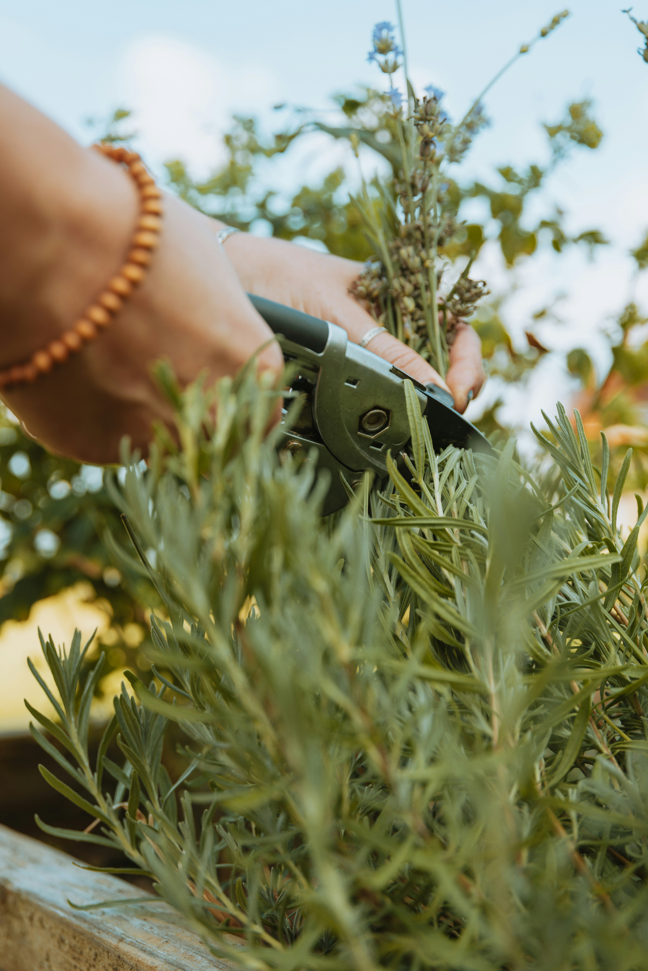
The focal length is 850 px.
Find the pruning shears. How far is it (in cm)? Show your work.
Position in the image: (354, 403)
Endpoints: (249, 294), (492, 452)
Apparent size = √((492 - 249)² + (452 - 294)²) = 290 px
Physical size ≈ 13.5 cm
Distance from the camera = focal length × physical size / apparent size = 850 × 13.5 / 290 = 39.6 cm
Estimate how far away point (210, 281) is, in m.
0.309
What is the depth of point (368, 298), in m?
0.514
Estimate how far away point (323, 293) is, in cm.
51.7
